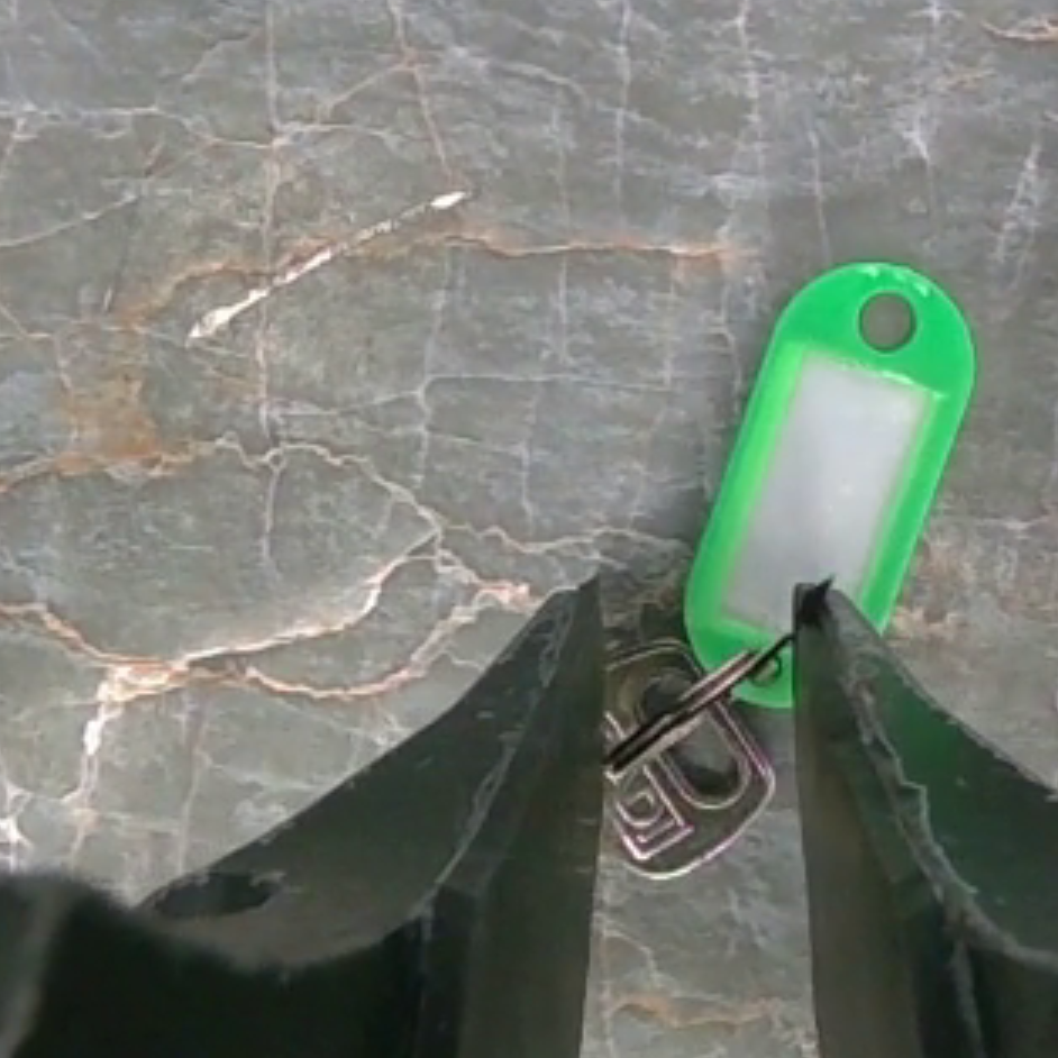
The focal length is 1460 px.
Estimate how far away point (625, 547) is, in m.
0.157
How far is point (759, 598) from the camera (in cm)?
15.6
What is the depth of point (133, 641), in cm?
15.7
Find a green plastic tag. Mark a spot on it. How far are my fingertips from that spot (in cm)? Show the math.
Where the fingertips would meet: at (698, 621), depth ≈ 15.0 cm
Green plastic tag: at (854, 416), depth ≈ 15.4 cm
Forward = object depth − fingertip depth = 15.4 − 15.0 = 0.4 cm
Right of the fingertips ≈ 1.6 cm
Down from the fingertips ≈ -2.1 cm
Straight-line distance = √(forward² + right² + down²) = √(0.4² + 1.6² + (-2.1)²) = 2.7 cm
